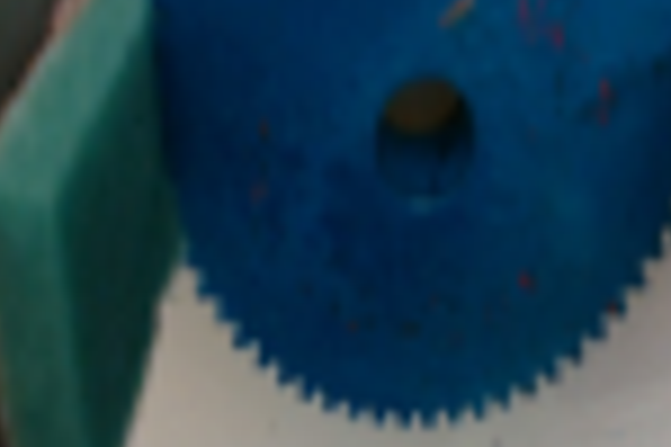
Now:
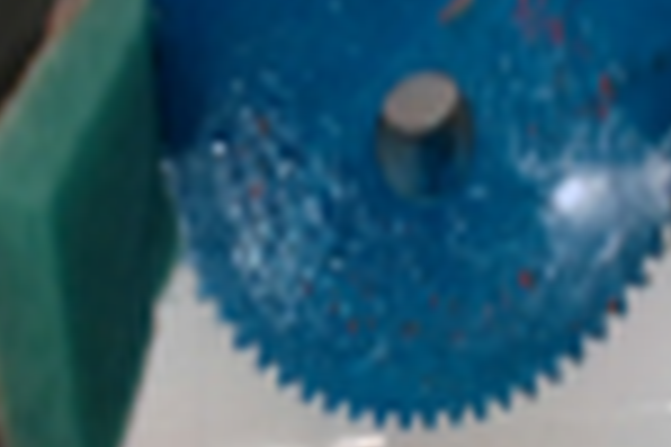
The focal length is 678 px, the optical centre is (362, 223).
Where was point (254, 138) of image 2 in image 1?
moved
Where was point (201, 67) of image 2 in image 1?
moved
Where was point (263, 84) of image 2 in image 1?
moved
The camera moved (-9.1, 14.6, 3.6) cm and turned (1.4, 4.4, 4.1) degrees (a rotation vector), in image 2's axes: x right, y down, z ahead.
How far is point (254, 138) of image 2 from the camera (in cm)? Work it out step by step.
In image 1: it moved, so can't triangulate
Estimated depth ≈ 10.8 cm
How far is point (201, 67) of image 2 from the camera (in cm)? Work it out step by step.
In image 1: it moved, so can't triangulate
Estimated depth ≈ 10.4 cm
